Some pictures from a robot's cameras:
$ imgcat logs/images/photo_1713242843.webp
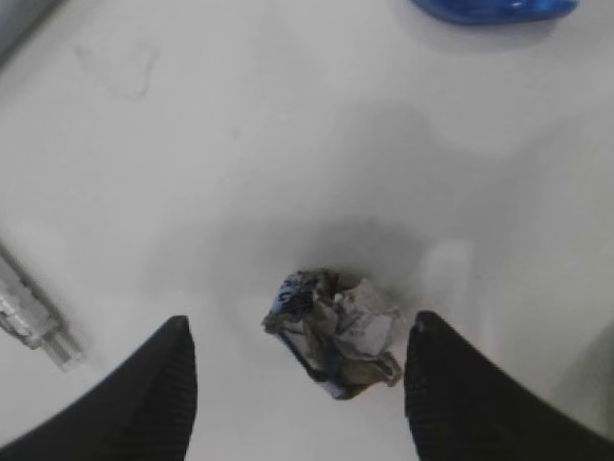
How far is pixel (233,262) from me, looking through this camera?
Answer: 14.7 cm
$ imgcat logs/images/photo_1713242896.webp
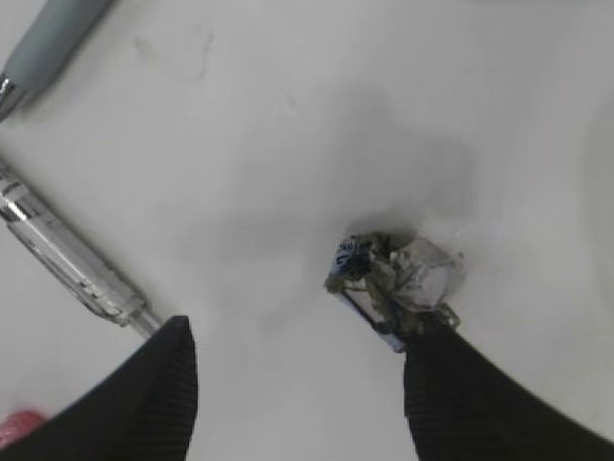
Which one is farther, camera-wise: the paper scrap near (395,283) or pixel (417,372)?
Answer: the paper scrap near (395,283)
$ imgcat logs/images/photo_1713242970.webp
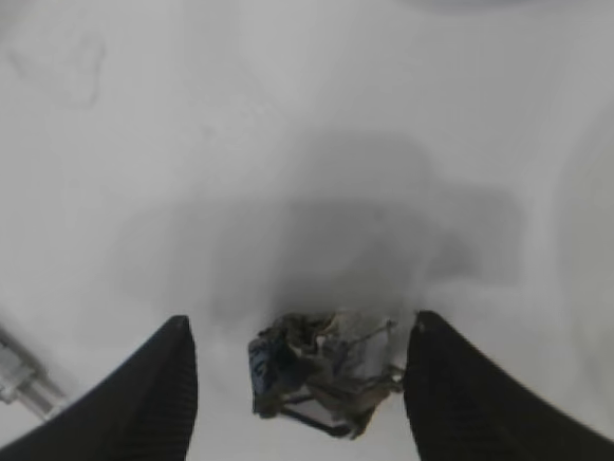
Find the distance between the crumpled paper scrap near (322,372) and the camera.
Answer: 11.5 cm
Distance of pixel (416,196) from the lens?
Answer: 12.4 cm
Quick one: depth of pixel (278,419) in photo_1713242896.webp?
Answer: 18.3 cm
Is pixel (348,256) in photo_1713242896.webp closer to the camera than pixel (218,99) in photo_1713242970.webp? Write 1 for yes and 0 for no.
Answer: 0
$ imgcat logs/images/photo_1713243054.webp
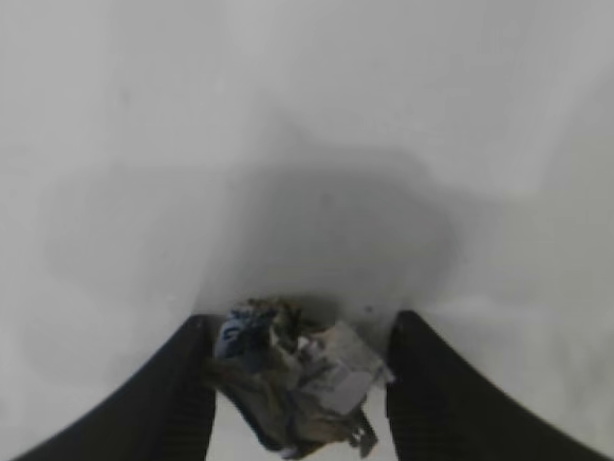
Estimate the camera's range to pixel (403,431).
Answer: 10.7 cm
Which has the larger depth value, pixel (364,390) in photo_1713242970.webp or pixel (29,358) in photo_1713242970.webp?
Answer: pixel (29,358) in photo_1713242970.webp
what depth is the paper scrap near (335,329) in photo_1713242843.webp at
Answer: 13.0 cm
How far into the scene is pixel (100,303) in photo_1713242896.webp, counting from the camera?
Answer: 16.3 cm
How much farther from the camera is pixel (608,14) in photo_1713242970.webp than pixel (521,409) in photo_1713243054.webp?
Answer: 3.0 cm
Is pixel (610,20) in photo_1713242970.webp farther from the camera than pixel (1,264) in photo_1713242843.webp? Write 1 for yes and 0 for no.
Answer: 0
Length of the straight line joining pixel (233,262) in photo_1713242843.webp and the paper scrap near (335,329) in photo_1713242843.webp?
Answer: 3.6 cm
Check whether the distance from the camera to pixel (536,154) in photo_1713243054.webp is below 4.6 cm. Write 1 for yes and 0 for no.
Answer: 0
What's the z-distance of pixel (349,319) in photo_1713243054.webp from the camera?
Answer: 11.8 cm
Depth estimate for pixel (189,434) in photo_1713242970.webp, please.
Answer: 11.2 cm
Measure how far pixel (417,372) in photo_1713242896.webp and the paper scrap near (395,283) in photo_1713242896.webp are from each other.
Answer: 3.5 cm
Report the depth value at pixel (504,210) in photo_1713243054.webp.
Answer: 10.9 cm
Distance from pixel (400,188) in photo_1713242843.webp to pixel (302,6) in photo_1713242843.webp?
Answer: 5.3 cm
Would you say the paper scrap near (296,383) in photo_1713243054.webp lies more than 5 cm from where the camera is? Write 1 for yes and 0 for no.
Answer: 1
